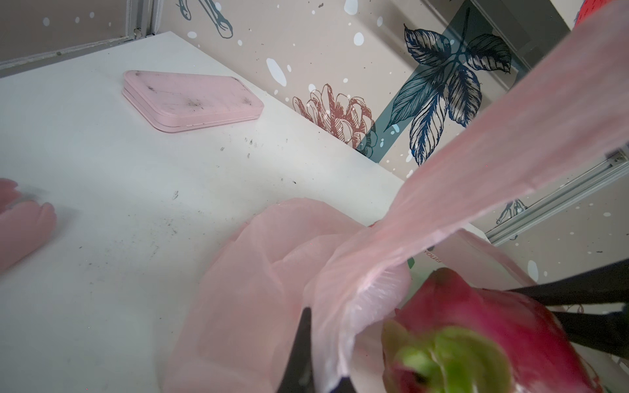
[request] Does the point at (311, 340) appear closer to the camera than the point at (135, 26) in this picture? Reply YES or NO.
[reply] YES
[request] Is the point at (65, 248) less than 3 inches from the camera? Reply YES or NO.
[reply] NO
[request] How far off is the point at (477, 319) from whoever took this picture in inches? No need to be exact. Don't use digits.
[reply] four inches
